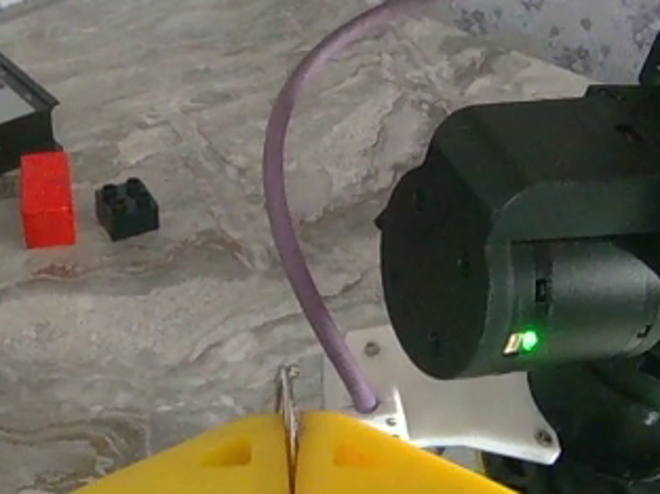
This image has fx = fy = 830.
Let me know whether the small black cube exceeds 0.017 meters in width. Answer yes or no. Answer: Yes
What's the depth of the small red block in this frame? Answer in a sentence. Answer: As far as I can tell, the small red block is 0.506 meters from the camera.
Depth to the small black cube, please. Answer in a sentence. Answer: Looking through the camera, the small black cube is about 0.514 meters away.
